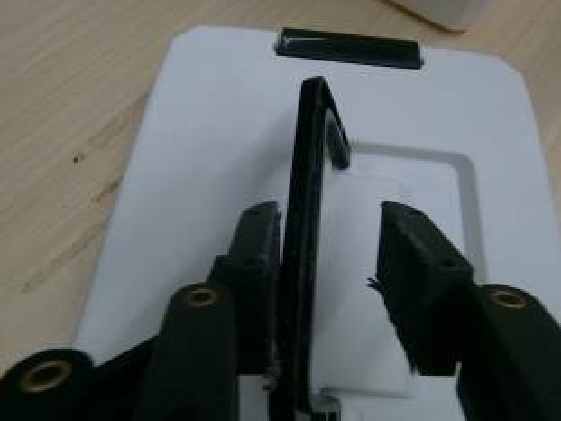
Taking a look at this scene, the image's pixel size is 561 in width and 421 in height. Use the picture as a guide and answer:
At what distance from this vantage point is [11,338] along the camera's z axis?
0.520 feet

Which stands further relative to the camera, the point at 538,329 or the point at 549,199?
the point at 549,199

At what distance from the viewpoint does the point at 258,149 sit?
0.165 metres

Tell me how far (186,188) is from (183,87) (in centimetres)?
5.1

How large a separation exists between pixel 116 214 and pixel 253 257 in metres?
0.097

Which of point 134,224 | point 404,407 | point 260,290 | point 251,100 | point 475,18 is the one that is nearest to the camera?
point 260,290

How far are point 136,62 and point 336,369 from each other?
18.7 cm

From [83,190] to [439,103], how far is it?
16.8 cm

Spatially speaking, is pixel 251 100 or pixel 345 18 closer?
pixel 251 100

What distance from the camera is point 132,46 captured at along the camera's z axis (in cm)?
22.1

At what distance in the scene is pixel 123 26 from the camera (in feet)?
0.746

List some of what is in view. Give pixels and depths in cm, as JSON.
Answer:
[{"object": "handle", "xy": [307, 235], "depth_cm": 9.3}]

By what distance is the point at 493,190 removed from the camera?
0.158 meters

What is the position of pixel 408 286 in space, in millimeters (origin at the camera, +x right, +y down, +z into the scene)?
(27, 16, 81)

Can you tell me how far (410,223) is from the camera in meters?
0.088

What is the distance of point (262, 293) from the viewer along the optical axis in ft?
0.249

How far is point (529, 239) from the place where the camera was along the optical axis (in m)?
0.149

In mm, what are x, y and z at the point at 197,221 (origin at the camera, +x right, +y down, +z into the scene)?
(-32, 4, 153)
